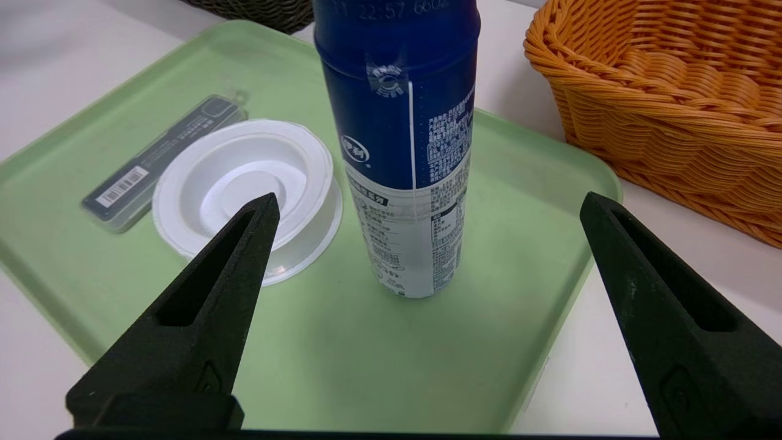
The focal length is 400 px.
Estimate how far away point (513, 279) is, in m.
0.225
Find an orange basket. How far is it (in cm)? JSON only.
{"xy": [661, 69], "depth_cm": 29.5}
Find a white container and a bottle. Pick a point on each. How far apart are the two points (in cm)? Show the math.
White container: at (261, 156), depth ≈ 26.2 cm
Bottle: at (398, 44), depth ≈ 9.4 cm
Offset across the image ≈ 8.9 cm
Depth offset = 26.2 − 9.4 = 16.8 cm
Total distance = √(offset across the image² + depth offset²) = √(8.9² + 16.8²) = 19.0 cm
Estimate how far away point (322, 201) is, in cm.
22.2
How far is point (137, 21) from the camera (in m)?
0.417
